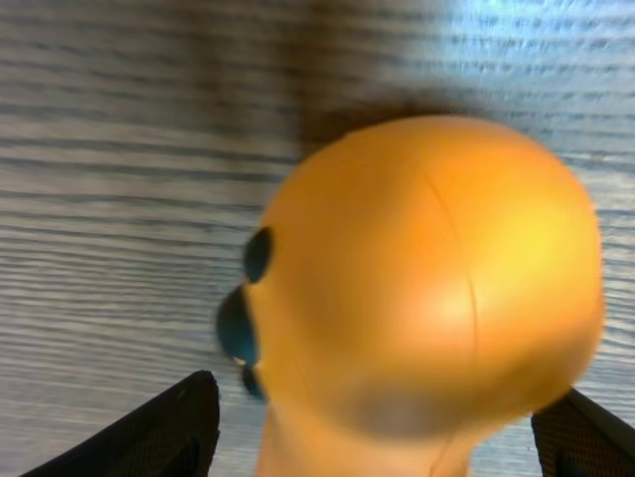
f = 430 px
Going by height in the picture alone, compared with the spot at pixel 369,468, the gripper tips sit higher.
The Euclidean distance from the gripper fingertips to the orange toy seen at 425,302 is 5 centimetres.
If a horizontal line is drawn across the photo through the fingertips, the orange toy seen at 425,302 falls above it.
